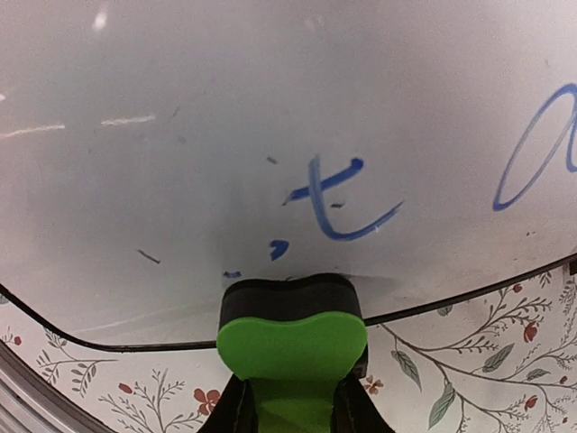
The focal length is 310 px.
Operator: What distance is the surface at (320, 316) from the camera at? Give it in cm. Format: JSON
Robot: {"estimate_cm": 6.5}
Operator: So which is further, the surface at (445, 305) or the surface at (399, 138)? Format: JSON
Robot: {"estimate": "surface at (445, 305)"}
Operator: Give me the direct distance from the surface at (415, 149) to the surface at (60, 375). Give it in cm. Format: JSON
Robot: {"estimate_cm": 21.1}
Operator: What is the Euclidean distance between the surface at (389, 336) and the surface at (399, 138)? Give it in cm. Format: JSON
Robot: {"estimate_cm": 10.0}
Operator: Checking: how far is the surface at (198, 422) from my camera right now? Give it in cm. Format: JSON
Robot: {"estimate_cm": 13.1}
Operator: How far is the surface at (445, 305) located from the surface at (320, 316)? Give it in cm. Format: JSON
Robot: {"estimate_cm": 9.9}
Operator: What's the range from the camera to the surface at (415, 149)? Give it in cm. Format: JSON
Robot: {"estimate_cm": 6.9}
